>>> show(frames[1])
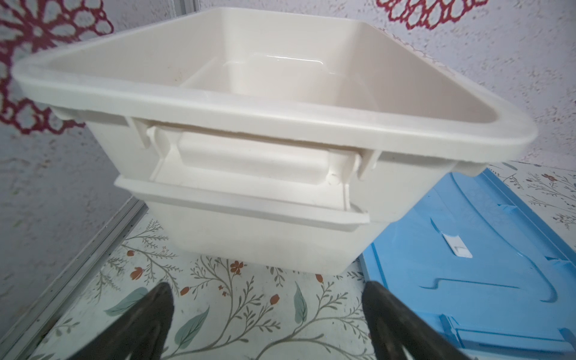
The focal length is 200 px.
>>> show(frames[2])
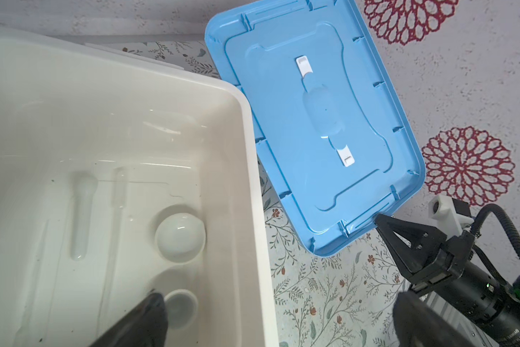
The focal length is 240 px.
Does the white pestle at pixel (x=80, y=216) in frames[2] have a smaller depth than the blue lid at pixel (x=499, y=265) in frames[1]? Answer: no
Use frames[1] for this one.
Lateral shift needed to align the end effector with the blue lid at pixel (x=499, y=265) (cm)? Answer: 26.0 to the right
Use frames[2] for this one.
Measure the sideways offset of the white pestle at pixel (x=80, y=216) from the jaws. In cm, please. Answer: 25.7 to the left
